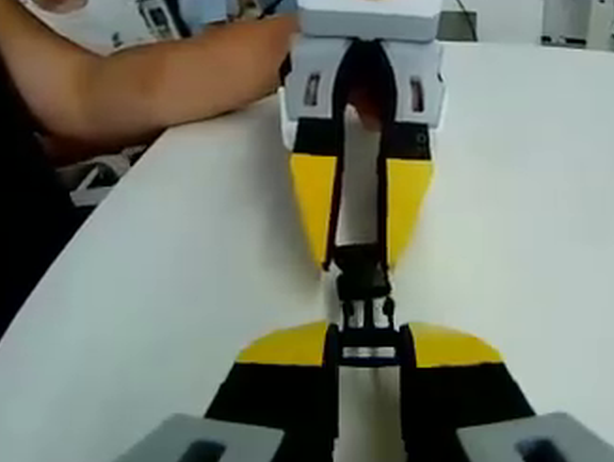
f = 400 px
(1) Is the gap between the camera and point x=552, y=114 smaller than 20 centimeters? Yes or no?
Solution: No
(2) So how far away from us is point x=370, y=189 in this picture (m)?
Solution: 0.236
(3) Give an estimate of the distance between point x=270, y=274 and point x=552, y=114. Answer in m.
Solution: 0.293
